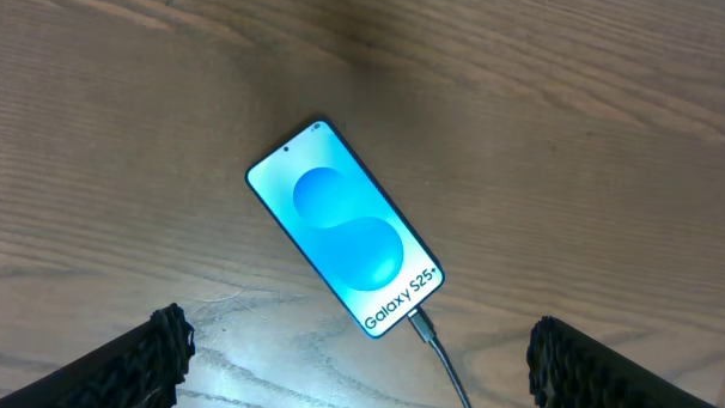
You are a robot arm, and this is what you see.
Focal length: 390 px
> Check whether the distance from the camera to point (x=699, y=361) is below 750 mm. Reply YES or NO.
YES
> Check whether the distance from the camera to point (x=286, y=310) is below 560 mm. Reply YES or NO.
YES
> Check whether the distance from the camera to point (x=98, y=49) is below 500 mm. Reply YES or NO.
YES
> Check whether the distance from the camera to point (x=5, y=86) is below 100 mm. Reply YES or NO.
NO
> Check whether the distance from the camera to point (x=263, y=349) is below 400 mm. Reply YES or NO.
YES
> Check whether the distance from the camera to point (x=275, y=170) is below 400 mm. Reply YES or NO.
YES
